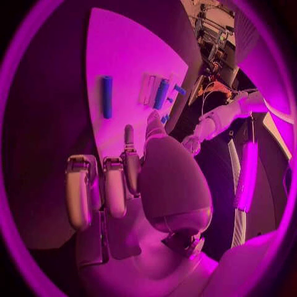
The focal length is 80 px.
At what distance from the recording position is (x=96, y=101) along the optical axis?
9.7 cm

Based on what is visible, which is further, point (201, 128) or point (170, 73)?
point (201, 128)

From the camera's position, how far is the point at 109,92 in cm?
9.0

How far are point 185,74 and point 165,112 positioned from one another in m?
0.172

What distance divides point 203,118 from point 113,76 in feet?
1.460

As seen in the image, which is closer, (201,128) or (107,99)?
(107,99)

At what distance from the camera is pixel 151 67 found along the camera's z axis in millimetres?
140

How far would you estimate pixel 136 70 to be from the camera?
11.9 cm

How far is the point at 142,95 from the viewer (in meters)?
0.166

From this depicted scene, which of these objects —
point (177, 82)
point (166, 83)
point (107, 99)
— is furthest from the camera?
point (177, 82)

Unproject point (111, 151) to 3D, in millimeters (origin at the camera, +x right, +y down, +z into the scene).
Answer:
(-83, 7, 186)

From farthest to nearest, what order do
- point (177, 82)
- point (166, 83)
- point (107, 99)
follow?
point (177, 82) → point (166, 83) → point (107, 99)

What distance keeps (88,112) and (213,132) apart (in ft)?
1.586

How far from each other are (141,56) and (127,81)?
0.144ft

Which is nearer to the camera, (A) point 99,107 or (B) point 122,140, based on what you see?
(A) point 99,107

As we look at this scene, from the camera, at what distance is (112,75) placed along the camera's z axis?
0.310ft

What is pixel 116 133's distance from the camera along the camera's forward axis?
0.556ft

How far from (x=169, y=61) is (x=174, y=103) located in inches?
10.02

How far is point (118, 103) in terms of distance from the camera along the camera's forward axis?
13.2 centimetres

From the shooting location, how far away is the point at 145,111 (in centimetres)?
21.5

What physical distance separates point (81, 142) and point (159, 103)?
0.600ft

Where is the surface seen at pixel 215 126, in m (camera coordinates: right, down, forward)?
(0.351, -0.088, 0.329)

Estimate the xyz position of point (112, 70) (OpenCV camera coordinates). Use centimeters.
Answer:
(-4.6, -8.6, 9.0)
